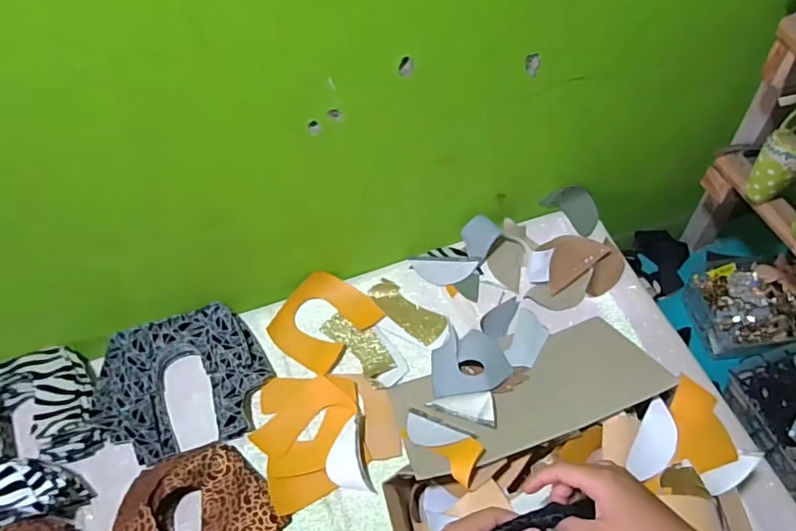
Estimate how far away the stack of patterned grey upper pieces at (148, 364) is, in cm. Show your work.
Endpoints: (96, 416), (270, 362)
Actual span ≈ 23.0 cm
Span in the image = √((270 - 96)² + (416 - 362)²) = 182 px
Focal length ≈ 530 px
Depth = focal length · actual span / span in the image = 530 · 23.0 / 182 = 67.0 cm
